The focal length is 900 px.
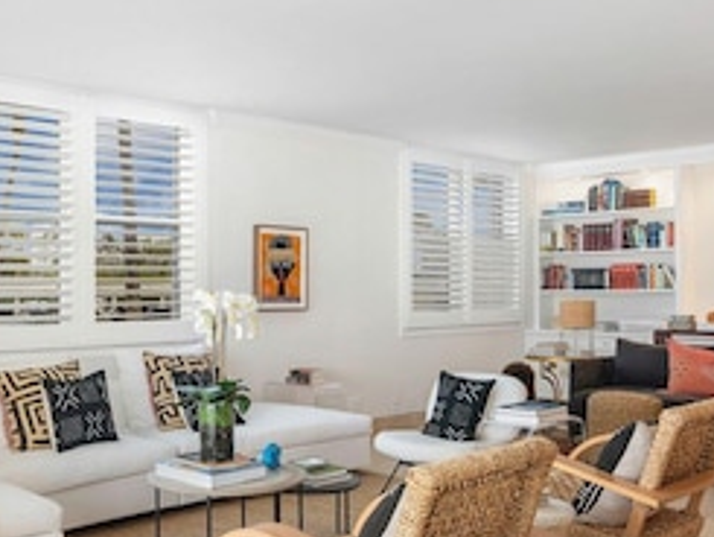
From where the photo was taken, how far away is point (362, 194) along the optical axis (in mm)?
7634

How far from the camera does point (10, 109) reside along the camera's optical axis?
528 cm

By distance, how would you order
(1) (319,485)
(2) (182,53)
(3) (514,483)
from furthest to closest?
(2) (182,53), (1) (319,485), (3) (514,483)

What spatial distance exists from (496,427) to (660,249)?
168 inches

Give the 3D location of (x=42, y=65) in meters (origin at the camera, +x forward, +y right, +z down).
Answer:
(5.04, -1.83, -1.17)

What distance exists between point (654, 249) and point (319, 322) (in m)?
3.62

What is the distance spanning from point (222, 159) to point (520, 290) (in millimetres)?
4086

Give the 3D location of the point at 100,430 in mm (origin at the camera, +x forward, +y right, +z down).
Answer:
(4776, -1424, 893)

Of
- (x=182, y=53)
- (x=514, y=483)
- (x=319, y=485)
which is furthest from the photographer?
(x=182, y=53)

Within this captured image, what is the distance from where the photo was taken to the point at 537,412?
5.17 meters

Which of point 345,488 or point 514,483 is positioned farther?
point 345,488

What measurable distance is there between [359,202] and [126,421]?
3080 millimetres

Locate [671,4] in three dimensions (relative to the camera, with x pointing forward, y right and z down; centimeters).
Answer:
(436, 142, -121)

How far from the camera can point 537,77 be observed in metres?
5.73

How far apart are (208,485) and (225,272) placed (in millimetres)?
2769

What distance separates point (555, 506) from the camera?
3.62m

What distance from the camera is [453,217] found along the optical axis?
859 cm

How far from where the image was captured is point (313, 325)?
7093 mm

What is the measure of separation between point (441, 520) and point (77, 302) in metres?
3.95

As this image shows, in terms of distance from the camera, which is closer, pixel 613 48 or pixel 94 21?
pixel 94 21

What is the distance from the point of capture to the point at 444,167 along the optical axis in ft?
27.9

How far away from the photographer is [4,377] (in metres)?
4.68
